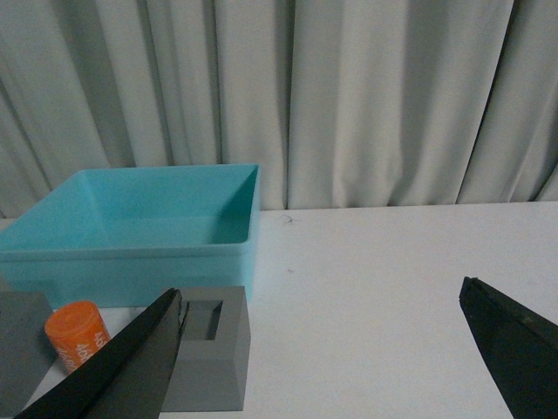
Prompt: Does the gap between the lens and the cylinder at (79,336) exceed 200 millimetres?
Response: yep

Prompt: What depth does the camera see the rectangular-hole cube at (209,348) at? A rough figure will do. Don't use digits.
Response: two hundred ninety-seven millimetres

Prompt: For the log: distance between the cylinder at (79,336) and the rectangular-hole cube at (209,348)? A rough figure will do. Don't use digits.
Response: one hundred twenty-four millimetres

Prompt: distance camera point (509,183)
A rough figure will do. Don't use digits.
Response: six hundred nineteen millimetres

Prompt: Camera-to-point (321,230) range? A rough figure will do. Don't use digits.
Response: five hundred eighty-five millimetres

Prompt: Distance from camera to point (478,50): does it exceed 250 millimetres?
Response: yep

Prompt: How far off is point (294,361) from whoever took this picture? A rough figure will do. Don't use digits.
Response: three hundred seventy-six millimetres

